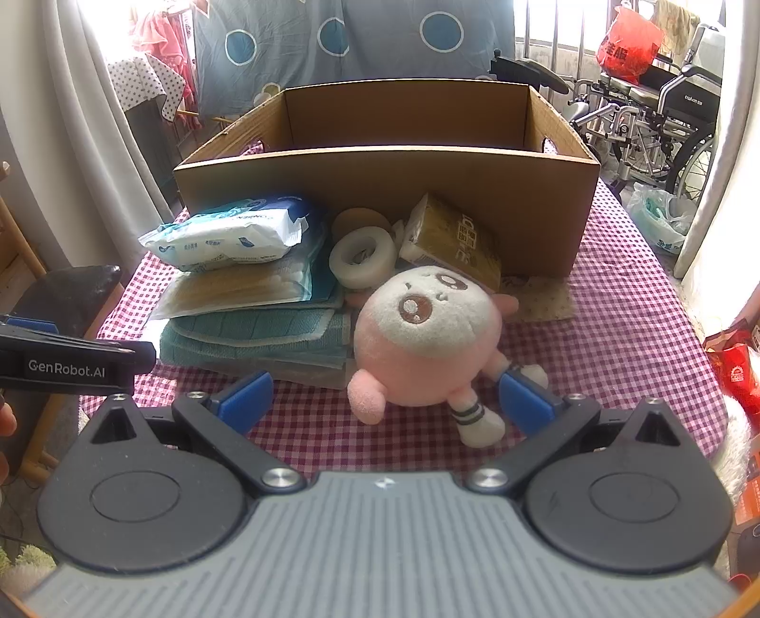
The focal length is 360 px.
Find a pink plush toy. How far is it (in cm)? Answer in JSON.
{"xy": [428, 329], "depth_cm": 18.8}
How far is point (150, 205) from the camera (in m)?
1.174
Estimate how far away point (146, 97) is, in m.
1.165
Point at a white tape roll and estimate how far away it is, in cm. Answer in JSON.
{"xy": [362, 258], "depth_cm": 25.7}
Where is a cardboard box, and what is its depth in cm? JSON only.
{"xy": [528, 187], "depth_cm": 23.9}
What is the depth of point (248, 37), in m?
1.565
